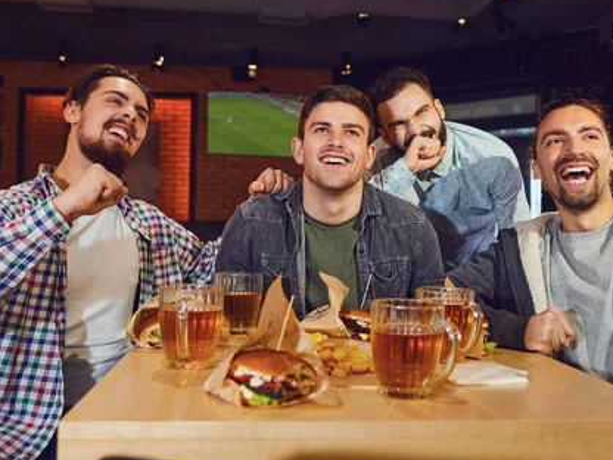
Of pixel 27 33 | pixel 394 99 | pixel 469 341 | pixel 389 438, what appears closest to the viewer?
pixel 389 438

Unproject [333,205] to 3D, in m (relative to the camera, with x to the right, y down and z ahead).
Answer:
(0.09, -0.08, 1.99)

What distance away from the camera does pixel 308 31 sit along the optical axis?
6.69 meters

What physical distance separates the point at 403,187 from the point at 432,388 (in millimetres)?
1589

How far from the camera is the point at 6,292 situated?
4.73 ft

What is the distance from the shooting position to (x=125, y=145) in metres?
2.03

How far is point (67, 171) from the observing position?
2015mm

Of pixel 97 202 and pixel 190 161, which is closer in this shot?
pixel 97 202

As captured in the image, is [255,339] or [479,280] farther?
[479,280]

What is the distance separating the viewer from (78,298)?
1805mm

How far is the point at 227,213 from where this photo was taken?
826cm

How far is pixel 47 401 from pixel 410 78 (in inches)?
71.6

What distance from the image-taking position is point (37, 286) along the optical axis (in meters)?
1.67

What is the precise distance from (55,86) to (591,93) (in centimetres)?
630

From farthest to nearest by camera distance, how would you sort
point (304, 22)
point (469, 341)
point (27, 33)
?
point (27, 33), point (304, 22), point (469, 341)

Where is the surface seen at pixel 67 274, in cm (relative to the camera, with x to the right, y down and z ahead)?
(-67, 13, 177)

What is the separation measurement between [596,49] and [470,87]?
1.32 meters

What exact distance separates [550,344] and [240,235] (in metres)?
0.98

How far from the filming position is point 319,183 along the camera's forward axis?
1951mm

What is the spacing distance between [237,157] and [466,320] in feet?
23.2

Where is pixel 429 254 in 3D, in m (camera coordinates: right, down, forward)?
(0.39, 0.08, 2.01)

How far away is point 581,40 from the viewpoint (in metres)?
6.63

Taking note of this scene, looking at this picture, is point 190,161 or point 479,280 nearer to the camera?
point 479,280
